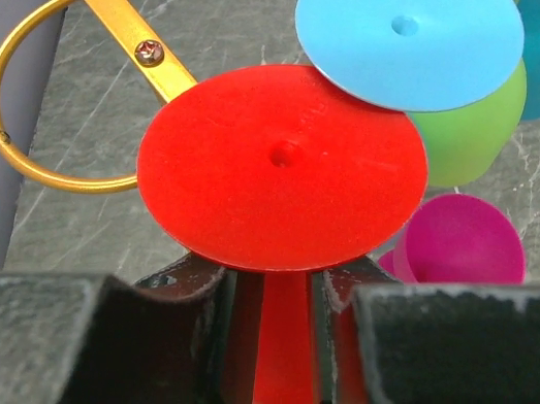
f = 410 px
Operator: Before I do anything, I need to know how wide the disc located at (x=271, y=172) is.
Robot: 7.6 cm.
